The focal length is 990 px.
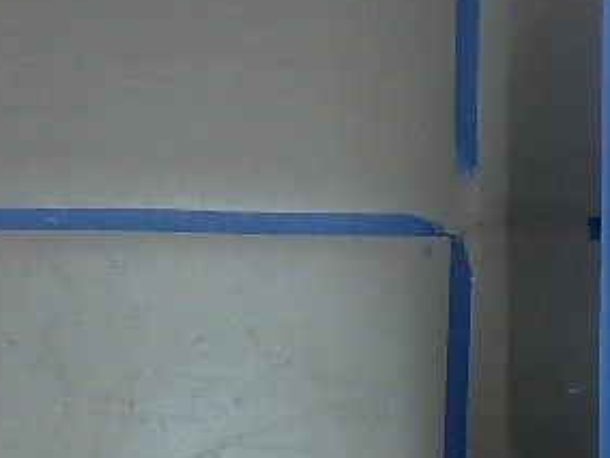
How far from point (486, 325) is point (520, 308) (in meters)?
0.017

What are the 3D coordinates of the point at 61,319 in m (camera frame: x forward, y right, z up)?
(0.469, -0.113, -0.042)

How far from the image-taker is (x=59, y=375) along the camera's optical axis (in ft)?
1.546

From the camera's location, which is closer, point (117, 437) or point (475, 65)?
point (475, 65)

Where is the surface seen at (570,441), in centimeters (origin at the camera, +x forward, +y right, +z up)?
(44.7, 12.2, -9.8)

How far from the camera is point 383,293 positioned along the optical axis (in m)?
0.452

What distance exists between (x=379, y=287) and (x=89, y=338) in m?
0.138

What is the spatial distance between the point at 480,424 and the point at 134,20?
0.793ft

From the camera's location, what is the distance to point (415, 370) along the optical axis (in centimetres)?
45.3

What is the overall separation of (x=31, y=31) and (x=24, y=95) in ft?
0.096

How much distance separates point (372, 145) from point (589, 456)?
17.4cm

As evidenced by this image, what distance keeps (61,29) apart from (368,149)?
5.88 inches

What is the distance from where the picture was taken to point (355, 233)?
0.451 meters

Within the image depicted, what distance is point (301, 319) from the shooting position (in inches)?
17.98

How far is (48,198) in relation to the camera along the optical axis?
46.5 centimetres

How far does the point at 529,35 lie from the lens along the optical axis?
1.430 ft

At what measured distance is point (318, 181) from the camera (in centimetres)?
45.1

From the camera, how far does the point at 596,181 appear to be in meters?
0.437

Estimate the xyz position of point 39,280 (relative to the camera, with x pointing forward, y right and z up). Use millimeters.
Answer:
(469, -123, -24)
